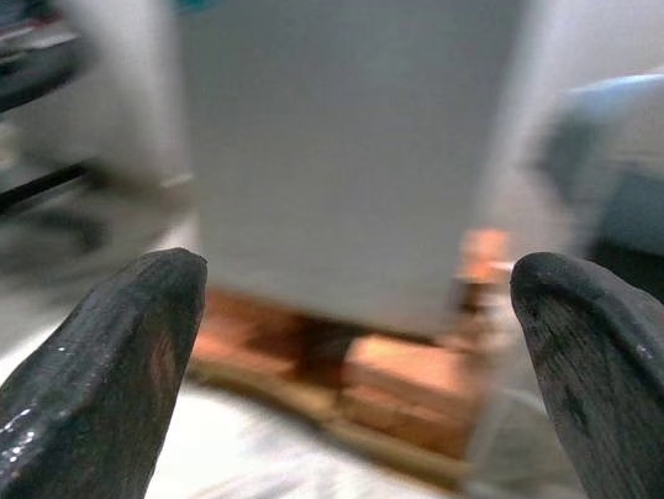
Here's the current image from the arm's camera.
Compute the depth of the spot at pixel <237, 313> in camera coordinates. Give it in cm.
Maybe 96.6cm.
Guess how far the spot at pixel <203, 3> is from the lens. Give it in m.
Its depth is about 0.586m.
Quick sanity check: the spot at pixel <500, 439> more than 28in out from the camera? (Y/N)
Y
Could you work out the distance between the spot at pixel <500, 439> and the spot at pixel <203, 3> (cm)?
Best guess: 84.6cm.
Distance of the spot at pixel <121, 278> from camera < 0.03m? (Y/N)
N
